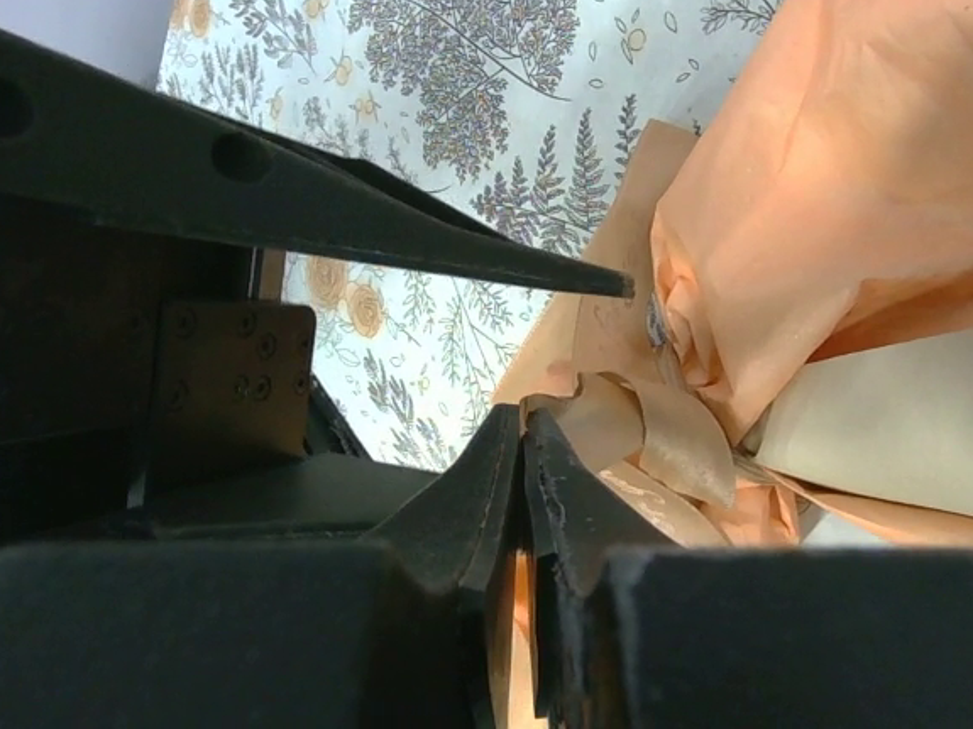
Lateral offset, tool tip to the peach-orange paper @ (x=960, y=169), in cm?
8.8 right
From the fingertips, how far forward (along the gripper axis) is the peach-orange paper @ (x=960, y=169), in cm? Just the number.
3.7
